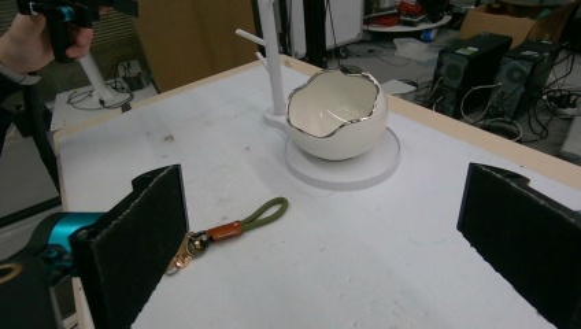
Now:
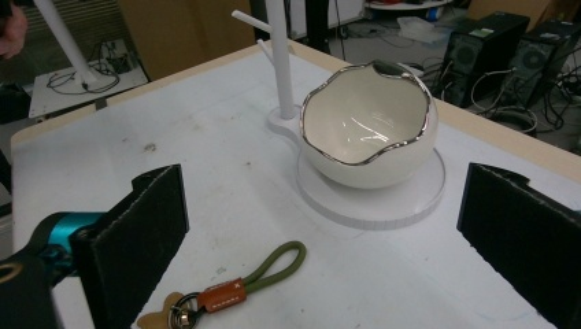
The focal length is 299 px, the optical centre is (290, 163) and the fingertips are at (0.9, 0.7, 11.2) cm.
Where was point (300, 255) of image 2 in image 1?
[283, 206]
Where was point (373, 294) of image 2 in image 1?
[336, 230]
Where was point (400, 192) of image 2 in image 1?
[363, 162]
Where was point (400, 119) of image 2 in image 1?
[362, 109]
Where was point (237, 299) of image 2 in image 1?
[236, 232]
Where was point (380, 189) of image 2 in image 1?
[347, 160]
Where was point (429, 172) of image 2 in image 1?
[386, 146]
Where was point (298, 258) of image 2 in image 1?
[281, 208]
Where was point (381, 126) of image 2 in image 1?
[349, 115]
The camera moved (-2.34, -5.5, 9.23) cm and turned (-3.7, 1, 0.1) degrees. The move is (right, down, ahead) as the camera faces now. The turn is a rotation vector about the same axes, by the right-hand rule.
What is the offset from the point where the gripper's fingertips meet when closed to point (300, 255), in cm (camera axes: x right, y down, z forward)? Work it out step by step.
Same point in image 1: (283, 206)
Lens distortion: small
Without the rotation = (283, 206) rotated by (3.7, -1, -0.1) degrees = (278, 186)
Parallax in y = 186 - 255 = -69 px
Pixels from centre = 186 - 163 = 23 px
Depth = (focal length * move down - pixels from centre * move ahead) / parallax = (299 * (-5.5) - 23 * 9.23) / (-69) = (-1644.5 - 212.29) / (-69) = -1856.79 / (-69) = 26.9 cm
Right of the camera = (x - centre x) * depth / focal length = (300 - 290) * 26.9 / 299 = 0.9 cm
Down from the camera = (y - centre y) * depth / focal length = (255 - 163) * 26.9 / 299 = 8.3 cm
Offset = (right, down, depth) - fingertips = (0.9, 8.3, 26.9) - (0.9, 0.7, 11.2) = (0.0, 7.6, 15.7) cm
Would the fingertips close on that exact spot? no
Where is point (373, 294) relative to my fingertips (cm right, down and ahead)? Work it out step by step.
Same point in image 1: (336, 230)
Lens distortion: small
Without the rotation = (336, 230) rotated by (3.7, -1, -0.1) degrees = (330, 210)
Parallax in y = 210 - 294 = -84 px
Pixels from centre = 210 - 163 = 47 px
Depth = (focal length * move down - pixels from centre * move ahead) / parallax = (299 * (-5.5) - 47 * 9.23) / (-84) = (-1644.5 - 433.81) / (-84) = -2078.31 / (-84) = 24.7 cm
Right of the camera = (x - centre x) * depth / focal length = (373 - 290) * 24.7 / 299 = 6.9 cm
Down from the camera = (y - centre y) * depth / focal length = (294 - 163) * 24.7 / 299 = 10.8 cm
Offset = (right, down, depth) - fingertips = (6.9, 10.8, 24.7) - (0.9, 0.7, 11.2) = (6.0, 10.1, 13.5) cm
Would the fingertips close on that exact spot? no
